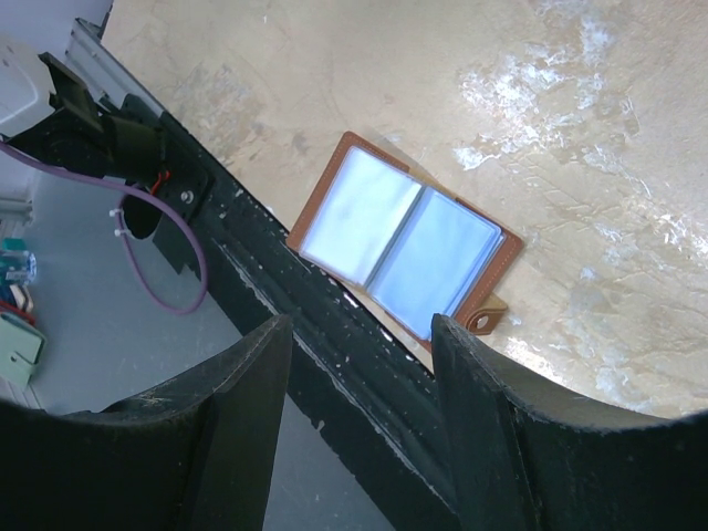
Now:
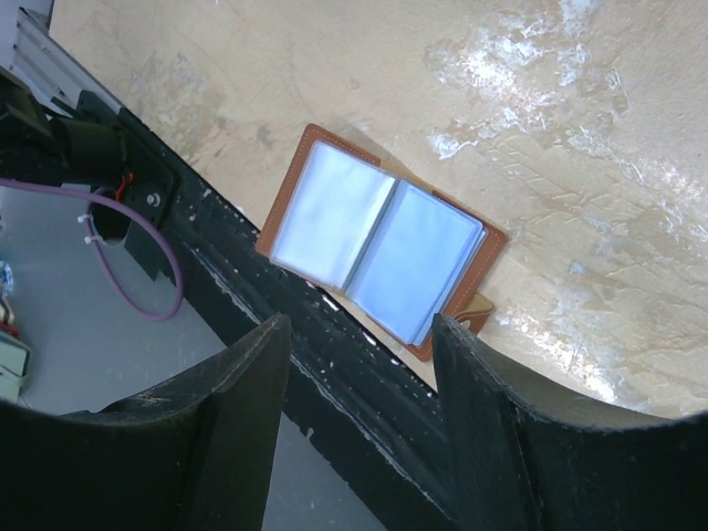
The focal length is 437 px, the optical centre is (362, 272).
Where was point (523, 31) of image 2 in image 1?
[547, 60]
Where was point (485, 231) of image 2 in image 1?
[503, 236]
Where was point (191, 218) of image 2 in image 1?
[222, 216]
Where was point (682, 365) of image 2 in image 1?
[682, 366]
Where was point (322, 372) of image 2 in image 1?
[337, 366]
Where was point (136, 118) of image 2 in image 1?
[177, 122]
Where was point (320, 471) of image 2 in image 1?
[328, 464]
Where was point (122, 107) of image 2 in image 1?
[164, 111]
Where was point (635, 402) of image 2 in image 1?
[637, 401]
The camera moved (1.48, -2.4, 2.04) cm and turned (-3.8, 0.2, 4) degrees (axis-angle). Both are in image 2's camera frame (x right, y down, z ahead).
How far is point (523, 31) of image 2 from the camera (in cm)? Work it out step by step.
Match in image 1: (547, 60)
Lens distortion: small
Corrected for the turn = (547, 60) rotated by (3.8, -0.2, -4) degrees = (535, 10)
Disparity in y = 10 − 31 = -21 px
Pixels from centre = 10 − 272 = -262 px
Depth = (focal length × move down − pixels from centre × move ahead) ÷ disparity = (437 × (-2.4) − (-262) × 2.04) ÷ (-21) = (-1048.8 − (-534.48)) ÷ (-21) = -514.32 ÷ (-21) = 24.5 cm
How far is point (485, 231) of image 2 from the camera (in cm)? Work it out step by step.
Match in image 1: (503, 236)
Lens distortion: small
Corrected for the turn = (503, 236) rotated by (3.8, -0.2, -4) degrees = (499, 197)
Disparity in y = 197 − 231 = -34 px
Pixels from centre = 197 − 272 = -75 px
Depth = (focal length × move down − pixels from centre × move ahead) ÷ disparity = (437 × (-2.4) − (-75) × 2.04) ÷ (-34) = (-1048.8 − (-153)) ÷ (-34) = -895.8 ÷ (-34) = 26.3 cm
